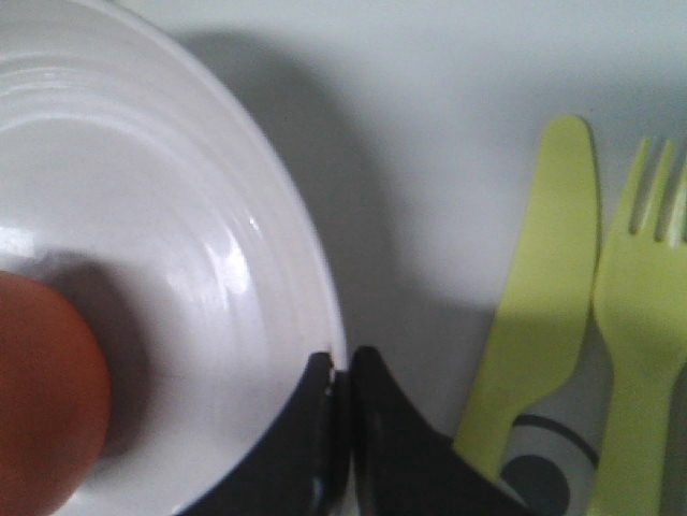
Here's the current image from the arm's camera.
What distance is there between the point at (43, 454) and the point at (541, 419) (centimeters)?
12.3 cm
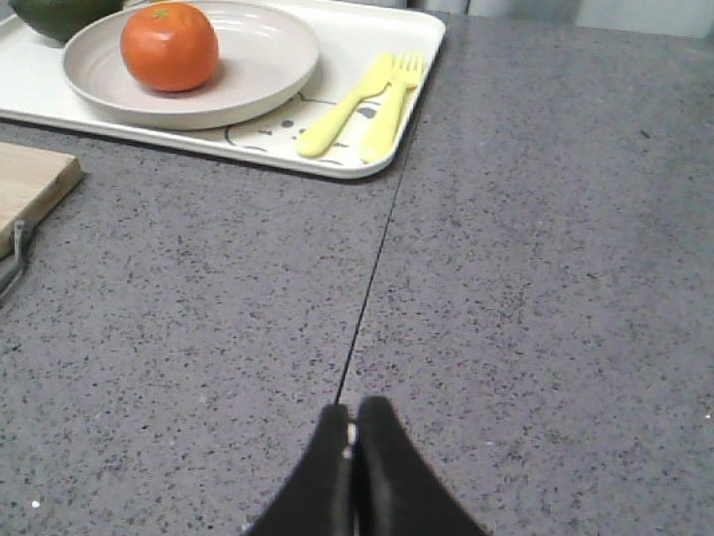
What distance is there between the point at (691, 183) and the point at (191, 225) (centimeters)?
33.6 cm
